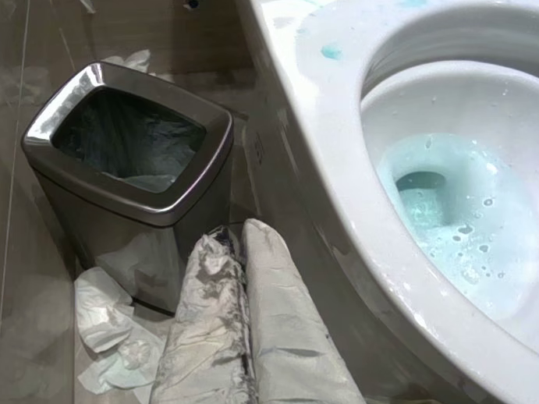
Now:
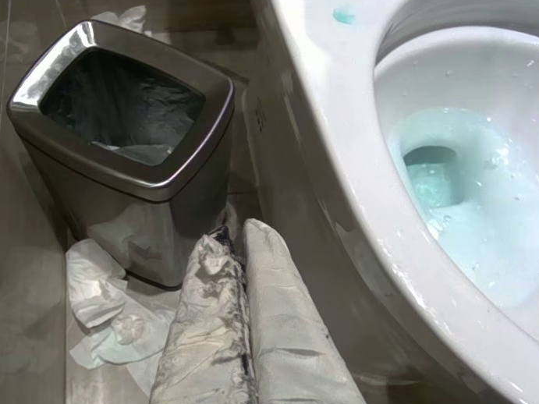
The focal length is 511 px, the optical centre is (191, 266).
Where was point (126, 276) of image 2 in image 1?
[133, 303]
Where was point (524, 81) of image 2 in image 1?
[503, 109]
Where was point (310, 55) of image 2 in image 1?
[300, 87]
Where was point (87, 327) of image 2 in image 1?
[95, 353]
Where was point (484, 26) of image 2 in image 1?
[463, 60]
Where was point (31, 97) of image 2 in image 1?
[44, 132]
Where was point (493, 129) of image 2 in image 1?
[479, 153]
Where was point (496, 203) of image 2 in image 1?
[485, 222]
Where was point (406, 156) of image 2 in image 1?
[397, 181]
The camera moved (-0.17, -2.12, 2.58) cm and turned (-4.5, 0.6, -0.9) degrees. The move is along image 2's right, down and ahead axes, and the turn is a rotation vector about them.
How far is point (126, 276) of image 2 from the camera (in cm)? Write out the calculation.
Match in image 1: (133, 303)
Lens distortion: small
With the camera's turn undone = (133, 303) rotated by (4.5, -0.6, 0.9) degrees = (127, 262)
Shift in y = 262 − 276 = -14 px
Pixels from centre = 262 − 266 = -4 px
Depth = (focal length × move down − pixels from centre × move ahead) / shift = (511 × (-2.12) − (-4) × 2.58) / (-14) = (-1083.32 − (-10.32)) / (-14) = -1073 / (-14) = 76.6 cm
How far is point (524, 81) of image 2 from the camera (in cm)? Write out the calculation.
Match in image 1: (503, 109)
Lens distortion: small
With the camera's turn undone = (503, 109) rotated by (4.5, -0.6, 0.9) degrees = (507, 70)
Shift in x = 507 − 524 = -17 px
Pixels from centre = 507 − 191 = 316 px
Depth = (focal length × move right − pixels from centre × move ahead) / shift = (511 × (-0.17) − 316 × 2.58) / (-17) = (-86.87 − 815.28) / (-17) = -902.15 / (-17) = 53.1 cm
